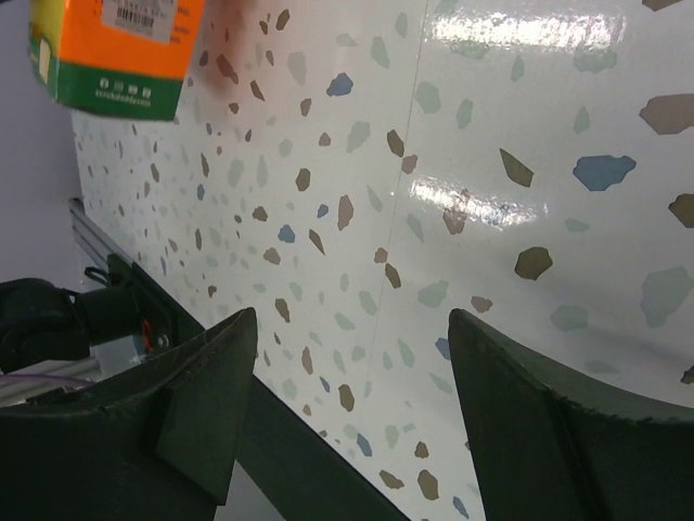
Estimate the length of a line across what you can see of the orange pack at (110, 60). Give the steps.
True size ~ 8.3 cm
Edge pixels: (31, 60), (188, 60)
Apparent size = 188 - 31 = 157 px
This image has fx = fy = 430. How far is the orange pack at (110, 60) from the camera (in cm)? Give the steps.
Distance = focal length * true size / apparent size = 430 * 8.3 / 157 = 22.7 cm
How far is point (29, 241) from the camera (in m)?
0.658
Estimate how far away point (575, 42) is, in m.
0.142
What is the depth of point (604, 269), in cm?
15.1
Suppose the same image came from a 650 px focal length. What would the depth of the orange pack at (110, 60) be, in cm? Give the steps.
Distance = focal length * true size / apparent size = 650 * 8.3 / 157 = 34.4 cm
